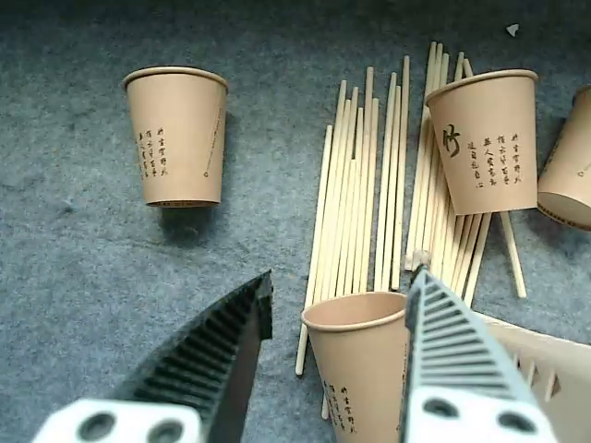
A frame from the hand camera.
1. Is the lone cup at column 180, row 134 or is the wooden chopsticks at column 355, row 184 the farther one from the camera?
wooden chopsticks
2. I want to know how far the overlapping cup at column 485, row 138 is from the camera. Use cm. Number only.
29
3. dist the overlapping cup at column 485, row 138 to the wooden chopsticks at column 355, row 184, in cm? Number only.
10
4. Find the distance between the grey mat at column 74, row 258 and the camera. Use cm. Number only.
32
